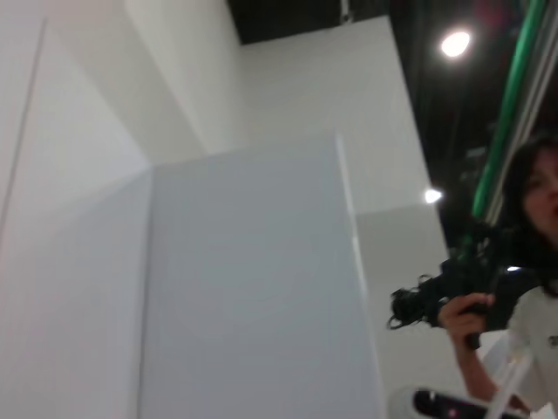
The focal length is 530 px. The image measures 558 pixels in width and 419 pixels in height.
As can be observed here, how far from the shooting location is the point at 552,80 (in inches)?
125.74

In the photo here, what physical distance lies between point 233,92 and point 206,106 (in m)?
0.54

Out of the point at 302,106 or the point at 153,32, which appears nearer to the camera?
the point at 153,32

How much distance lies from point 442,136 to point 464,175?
1.938ft

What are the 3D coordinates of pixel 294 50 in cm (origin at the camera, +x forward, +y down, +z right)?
(260.3, -79.1, 10.3)

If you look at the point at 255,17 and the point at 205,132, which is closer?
the point at 205,132

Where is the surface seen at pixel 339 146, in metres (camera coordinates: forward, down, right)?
(1.015, -0.126, 0.127)

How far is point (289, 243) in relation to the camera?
93.8cm

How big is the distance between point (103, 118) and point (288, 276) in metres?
0.42

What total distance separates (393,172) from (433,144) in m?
2.84

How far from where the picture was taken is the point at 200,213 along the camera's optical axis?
1015 millimetres

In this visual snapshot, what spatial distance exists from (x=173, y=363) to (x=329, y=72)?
193.1cm

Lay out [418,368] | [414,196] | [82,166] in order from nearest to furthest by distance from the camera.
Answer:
[82,166], [418,368], [414,196]

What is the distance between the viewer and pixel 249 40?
2.65 m

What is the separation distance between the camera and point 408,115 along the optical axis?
2.38 metres

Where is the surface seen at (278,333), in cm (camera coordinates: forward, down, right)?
(86.1, 19.7, 0.9)

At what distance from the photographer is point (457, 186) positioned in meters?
5.23

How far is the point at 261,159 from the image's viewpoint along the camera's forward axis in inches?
41.05

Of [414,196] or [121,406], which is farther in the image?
[414,196]

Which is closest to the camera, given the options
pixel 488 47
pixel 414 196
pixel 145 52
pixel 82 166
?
pixel 82 166

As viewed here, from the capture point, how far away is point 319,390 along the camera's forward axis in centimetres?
80.4

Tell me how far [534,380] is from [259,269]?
55.0 cm

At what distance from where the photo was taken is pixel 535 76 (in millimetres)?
3103
